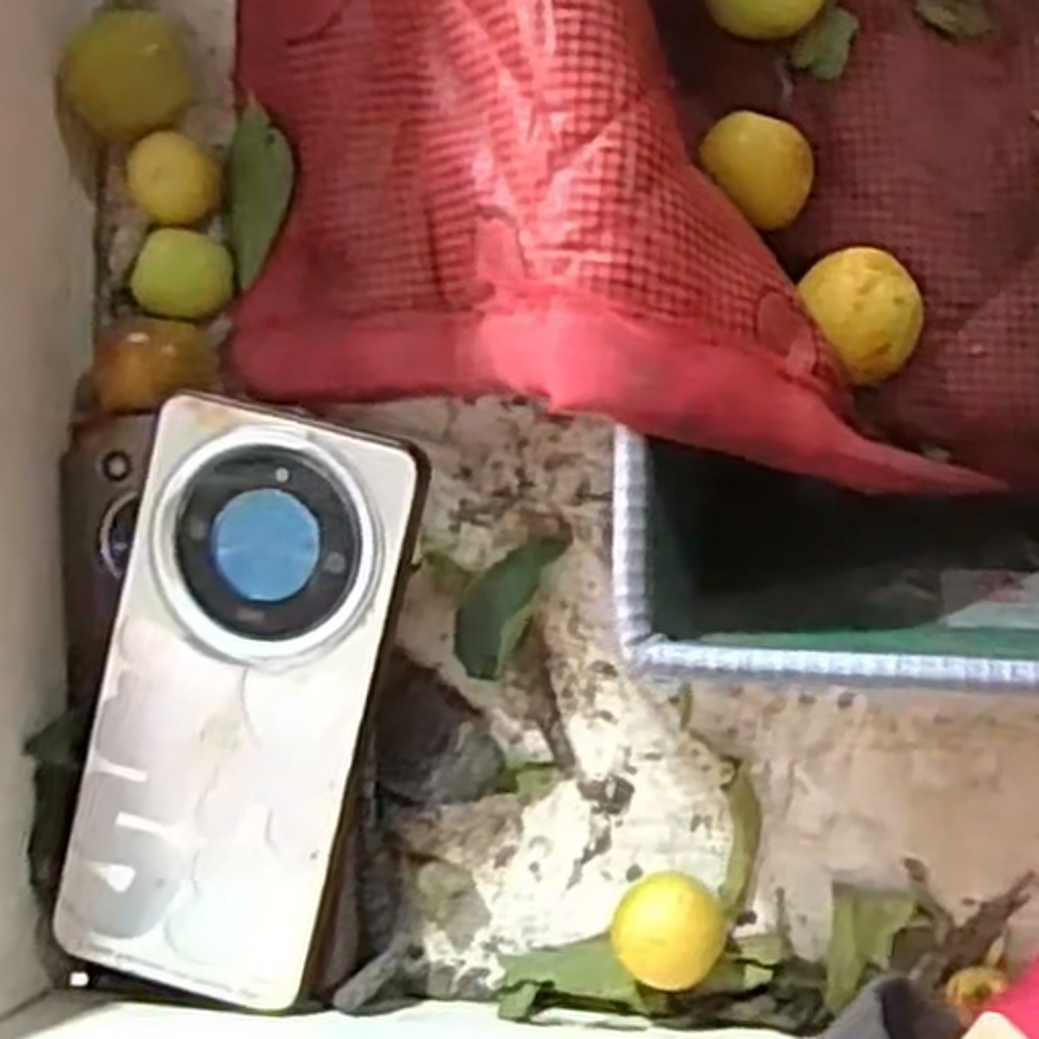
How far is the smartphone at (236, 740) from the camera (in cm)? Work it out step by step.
Edge pixels: (298, 416), (181, 998)
Physical size across the view ≈ 16.9 cm
Size in pixels = √((298 − 181)² + (998 − 416)²) = 594 px
Focal length ≈ 1340 px
Distance = focal length × physical size / size in pixels = 1340 × 16.9 / 594 = 38.1 cm
